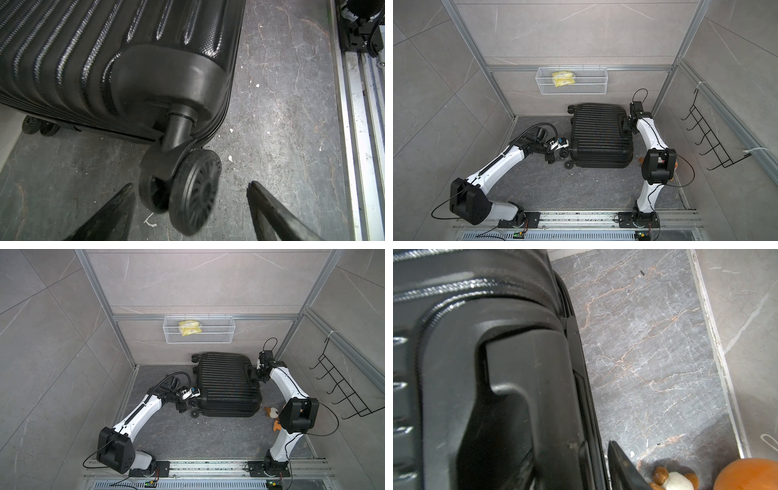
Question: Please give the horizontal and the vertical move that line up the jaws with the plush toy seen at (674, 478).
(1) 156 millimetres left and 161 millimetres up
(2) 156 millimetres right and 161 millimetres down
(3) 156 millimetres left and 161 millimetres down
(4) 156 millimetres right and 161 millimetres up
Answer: 2

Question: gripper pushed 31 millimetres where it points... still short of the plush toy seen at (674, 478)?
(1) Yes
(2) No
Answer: 1

